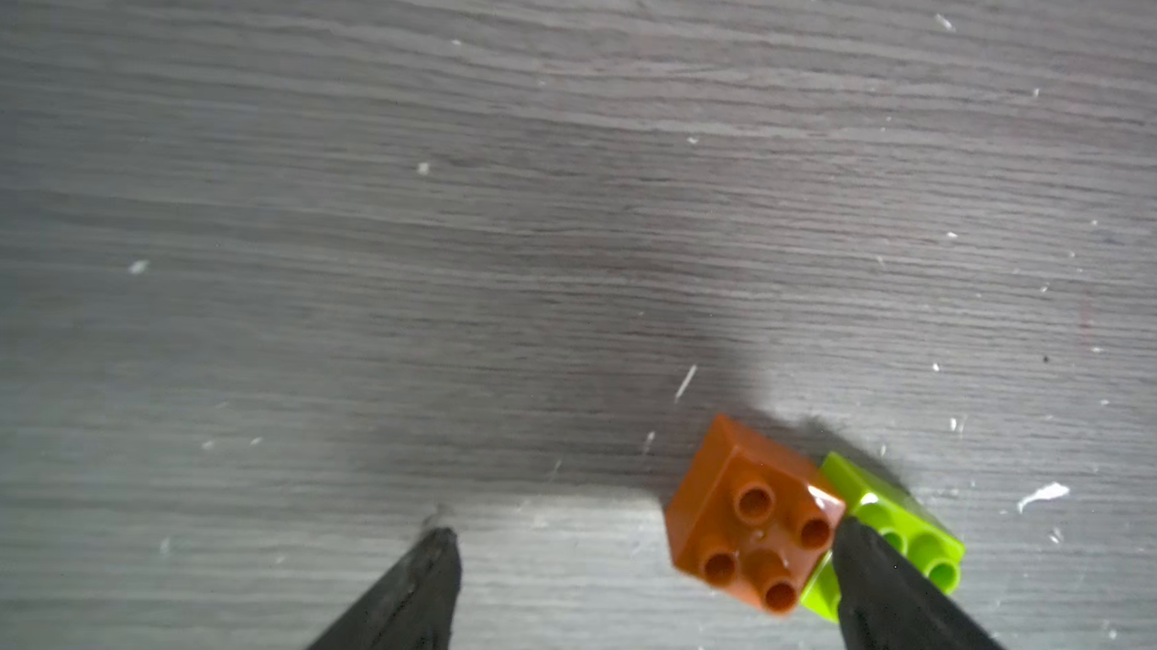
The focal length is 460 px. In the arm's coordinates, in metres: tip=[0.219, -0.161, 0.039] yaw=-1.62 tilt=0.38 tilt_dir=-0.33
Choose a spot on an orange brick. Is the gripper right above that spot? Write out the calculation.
Orange brick: pixel (750, 515)
Going straight down, the gripper lands at: (630, 490)
Offset right in the picture: about 0.025 m
Offset up in the picture: about 0.005 m, ignoring height (the point only appears below the landing spot because of the viewpoint)
Picture right, in the arm's axes = (cos(yaw), sin(yaw)) = (cos(-1.62), sin(-1.62)) = (-0.049, -0.999)
Picture up, in the arm's axes = (-sin(yaw), cos(yaw)) = (0.999, -0.049)
Move = offset right * picture right + offset up * picture up = 0.025 * (-0.049, -0.999) + 0.005 * (0.999, -0.049) = (0.004, -0.025) m
Target = tip + move = (0.219, -0.161) + (0.004, -0.025) = (0.223, -0.186) m
Length of the move = sqrt(0.004^2 + (-0.025)^2) = 0.025 m
Lined up (within 0.02 m)? 0.025 >= 0.02, so no
